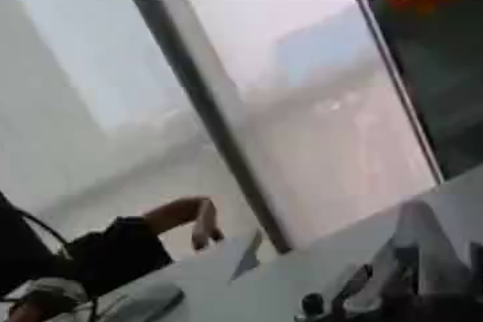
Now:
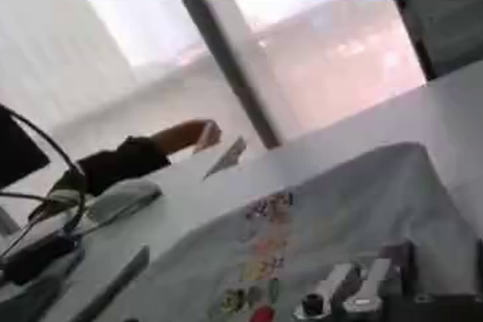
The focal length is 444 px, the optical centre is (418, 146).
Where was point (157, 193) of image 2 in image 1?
[180, 296]
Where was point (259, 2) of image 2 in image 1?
[256, 80]
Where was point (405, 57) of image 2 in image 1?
[400, 129]
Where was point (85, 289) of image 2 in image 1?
out of view
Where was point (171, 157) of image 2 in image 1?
[164, 238]
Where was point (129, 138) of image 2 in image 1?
[118, 219]
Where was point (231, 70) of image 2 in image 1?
[227, 147]
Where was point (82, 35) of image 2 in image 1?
[76, 116]
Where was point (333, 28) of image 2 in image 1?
[329, 104]
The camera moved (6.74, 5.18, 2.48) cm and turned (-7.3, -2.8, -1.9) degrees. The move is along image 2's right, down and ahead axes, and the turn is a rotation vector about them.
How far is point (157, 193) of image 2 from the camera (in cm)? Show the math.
Same point in image 1: (180, 296)
Lens distortion: small
Without the rotation = (180, 296) rotated by (7.3, 2.8, 1.9) degrees = (211, 225)
Shift in x = 211 - 157 = 54 px
Pixels from centre = 211 - 418 = -207 px
Depth = (focal length × move right - pixels from centre × move ahead) / shift = (444 × 6.74 - (-207) × 2.48) / 54 = (2992.56 - (-513.36)) / 54 = 3505.92 / 54 = 64.9 cm
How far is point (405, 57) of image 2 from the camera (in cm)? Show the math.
Same point in image 1: (400, 129)
Lens distortion: small
Without the rotation = (400, 129) rotated by (7.3, 2.8, 1.9) degrees = (423, 72)
Shift in x = 423 - 405 = 18 px
Pixels from centre = 423 - 418 = 5 px
Depth = (focal length × move right - pixels from centre × move ahead) / shift = (444 × 6.74 - 5 × 2.48) / 18 = (2992.56 - 12.4) / 18 = 2980.16 / 18 = 165.6 cm
